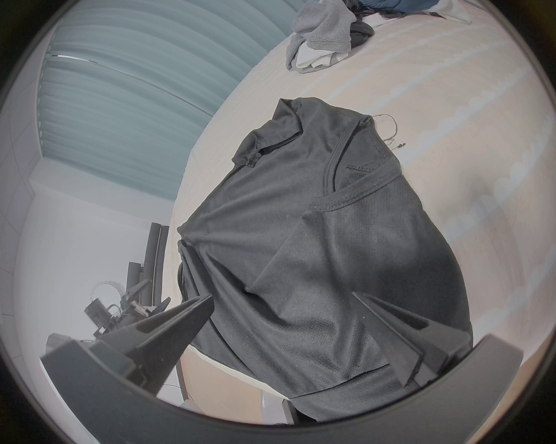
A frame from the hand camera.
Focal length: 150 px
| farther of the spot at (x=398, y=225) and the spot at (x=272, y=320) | The spot at (x=272, y=320). |
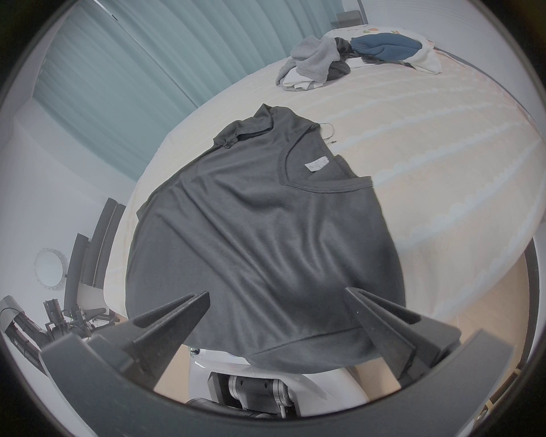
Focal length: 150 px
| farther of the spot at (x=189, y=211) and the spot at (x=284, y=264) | The spot at (x=189, y=211). |
